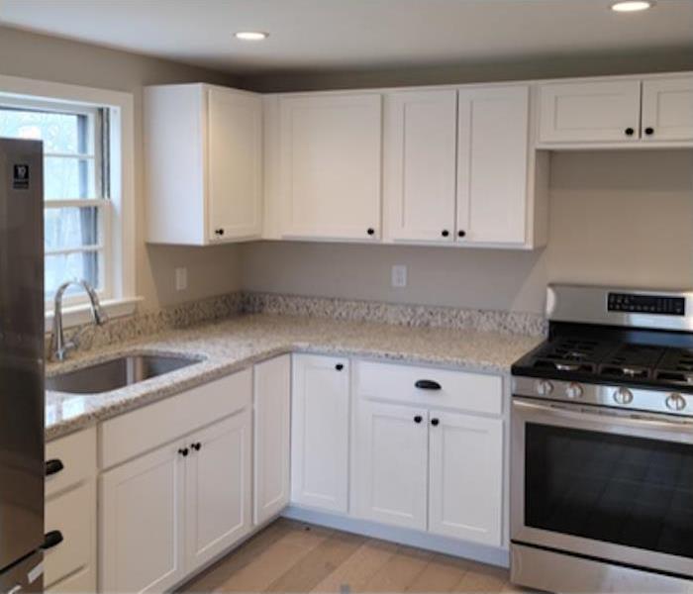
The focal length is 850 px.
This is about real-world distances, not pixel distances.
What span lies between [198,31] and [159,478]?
1629 millimetres

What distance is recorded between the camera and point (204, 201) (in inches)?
145

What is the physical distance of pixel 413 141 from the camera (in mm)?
3750

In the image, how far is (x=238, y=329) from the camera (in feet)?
13.2

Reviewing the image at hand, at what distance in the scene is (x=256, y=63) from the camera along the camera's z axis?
3900mm

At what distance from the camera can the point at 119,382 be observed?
3486 mm

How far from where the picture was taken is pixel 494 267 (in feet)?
13.0

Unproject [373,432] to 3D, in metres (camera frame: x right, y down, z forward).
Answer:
(0.12, 0.58, 3.62)

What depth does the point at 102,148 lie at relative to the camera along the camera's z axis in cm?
366

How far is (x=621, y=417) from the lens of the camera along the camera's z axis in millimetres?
3057

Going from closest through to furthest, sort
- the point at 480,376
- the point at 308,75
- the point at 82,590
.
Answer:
the point at 82,590 < the point at 480,376 < the point at 308,75

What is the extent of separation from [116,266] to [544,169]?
1924 mm

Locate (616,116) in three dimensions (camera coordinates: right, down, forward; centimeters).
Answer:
(107, -72, 336)

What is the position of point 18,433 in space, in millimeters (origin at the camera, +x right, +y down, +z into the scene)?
(-808, 335, 2082)

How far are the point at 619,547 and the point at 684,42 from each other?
1938mm

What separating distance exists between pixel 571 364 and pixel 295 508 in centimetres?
147

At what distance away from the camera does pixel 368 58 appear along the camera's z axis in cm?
370

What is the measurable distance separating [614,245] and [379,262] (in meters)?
1.13

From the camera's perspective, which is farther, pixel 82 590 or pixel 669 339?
pixel 669 339

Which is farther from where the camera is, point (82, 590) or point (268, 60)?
point (268, 60)

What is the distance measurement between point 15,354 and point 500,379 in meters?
1.92

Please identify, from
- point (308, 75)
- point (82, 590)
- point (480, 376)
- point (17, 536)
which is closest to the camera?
point (17, 536)

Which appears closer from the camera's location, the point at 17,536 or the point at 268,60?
the point at 17,536
